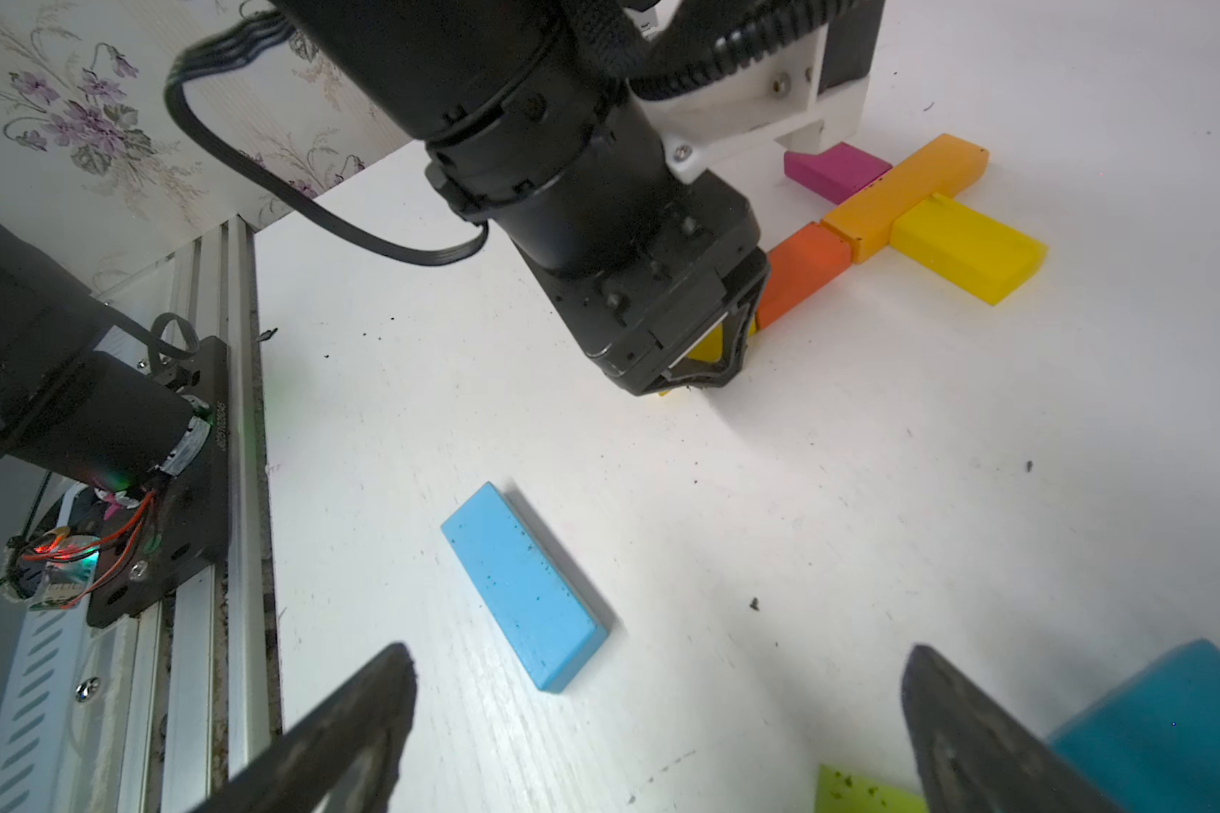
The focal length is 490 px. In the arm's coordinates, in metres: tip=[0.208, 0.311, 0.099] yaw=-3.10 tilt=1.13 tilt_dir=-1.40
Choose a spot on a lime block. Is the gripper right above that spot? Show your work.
Lime block: at (862, 801)
Spot straight below the gripper: (716, 722)
Offset right in the image ~ 0.041 m
Offset up in the image ~ -0.020 m
Image right, in the arm's axes = (cos(yaw), sin(yaw)) = (cos(-3.10), sin(-3.10)) = (-0.999, -0.042)
Image up, in the arm's axes = (-sin(yaw), cos(yaw)) = (0.042, -0.999)
Move = offset right * image right + offset up * image up = 0.041 * (-0.999, -0.042) + (-0.020) * (0.042, -0.999) = (-0.042, 0.018) m
New position = tip + move = (0.208, 0.311) + (-0.042, 0.018) = (0.166, 0.329) m
Distance to move = sqrt((-0.042)**2 + 0.018**2) = 0.046 m
Lined up (within 0.02 m)? 0.046 >= 0.02, so no
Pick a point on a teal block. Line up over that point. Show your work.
Teal block: at (1182, 729)
Spot straight below the gripper: (716, 722)
Offset right in the image ~ 0.125 m
Offset up in the image ~ -0.004 m
Image right, in the arm's axes = (cos(yaw), sin(yaw)) = (cos(-3.10), sin(-3.10)) = (-0.999, -0.042)
Image up, in the arm's axes = (-sin(yaw), cos(yaw)) = (0.042, -0.999)
Move = offset right * image right + offset up * image up = 0.125 * (-0.999, -0.042) + (-0.004) * (0.042, -0.999) = (-0.125, -0.001) m
New position = tip + move = (0.208, 0.311) + (-0.125, -0.001) = (0.083, 0.310) m
Distance to move = sqrt((-0.125)**2 + (-0.001)**2) = 0.125 m
Lined up before the move (within 0.02 m)? 0.125 >= 0.02, so no
